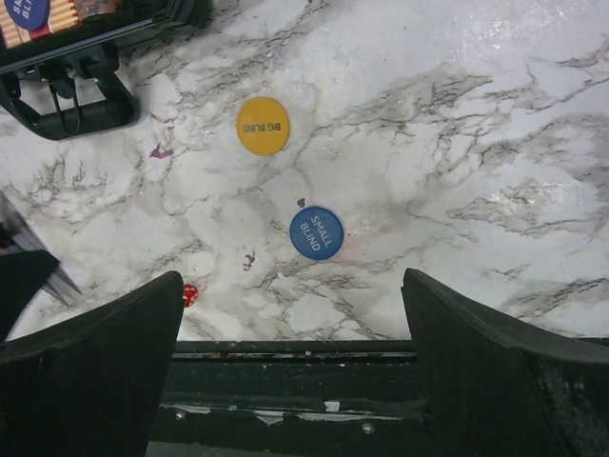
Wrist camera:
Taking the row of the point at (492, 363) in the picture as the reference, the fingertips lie above it.
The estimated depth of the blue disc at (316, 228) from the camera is 33.0 cm.
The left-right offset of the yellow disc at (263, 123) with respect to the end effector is 3.0 cm left.
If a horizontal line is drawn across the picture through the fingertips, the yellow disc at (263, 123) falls above it.
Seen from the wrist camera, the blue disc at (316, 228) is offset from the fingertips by 1.4 cm right.
